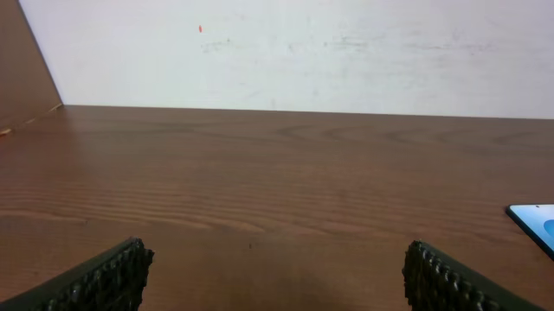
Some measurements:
From the wrist camera view, is the phone on the gripper's left side? no
How far forward until the jaws are level with the phone, in m? 0.194
